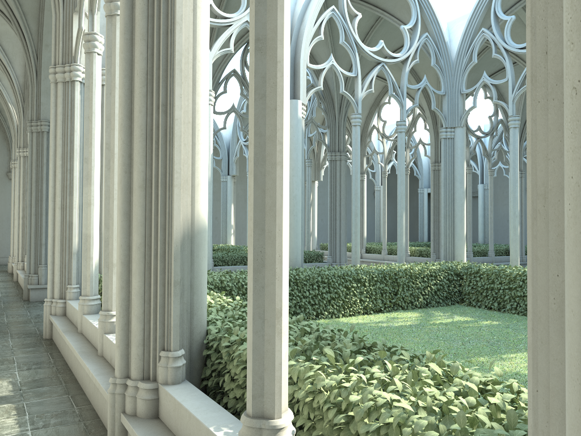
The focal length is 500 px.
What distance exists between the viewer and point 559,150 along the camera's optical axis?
1.03 meters

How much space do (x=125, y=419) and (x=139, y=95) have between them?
223 cm

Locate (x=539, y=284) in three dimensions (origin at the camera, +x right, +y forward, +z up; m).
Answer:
(0.54, 1.09, -0.14)

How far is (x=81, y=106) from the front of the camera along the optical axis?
7.55 m

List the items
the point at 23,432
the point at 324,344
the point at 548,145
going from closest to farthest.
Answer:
the point at 548,145 < the point at 324,344 < the point at 23,432

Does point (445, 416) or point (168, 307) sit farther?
point (168, 307)

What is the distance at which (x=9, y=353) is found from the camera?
6538 millimetres

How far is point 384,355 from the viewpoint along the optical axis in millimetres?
2812

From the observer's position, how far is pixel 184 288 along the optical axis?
3562 millimetres

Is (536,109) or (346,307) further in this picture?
(346,307)

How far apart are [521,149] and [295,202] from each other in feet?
48.9

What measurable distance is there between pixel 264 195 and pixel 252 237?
20 cm

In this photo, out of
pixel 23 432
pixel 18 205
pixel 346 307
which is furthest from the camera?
pixel 18 205

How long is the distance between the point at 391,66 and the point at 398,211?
889cm

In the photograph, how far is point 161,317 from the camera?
3473 mm

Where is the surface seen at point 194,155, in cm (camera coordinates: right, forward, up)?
(-71, 375, 46)

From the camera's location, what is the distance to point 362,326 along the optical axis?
26.7ft

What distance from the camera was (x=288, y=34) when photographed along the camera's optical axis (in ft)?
7.77

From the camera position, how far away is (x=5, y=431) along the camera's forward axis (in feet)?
13.3

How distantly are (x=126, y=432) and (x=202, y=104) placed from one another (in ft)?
7.96

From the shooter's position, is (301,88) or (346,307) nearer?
(346,307)

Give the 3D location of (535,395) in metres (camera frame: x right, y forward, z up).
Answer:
(0.55, 1.14, -0.40)

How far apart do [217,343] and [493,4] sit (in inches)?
415
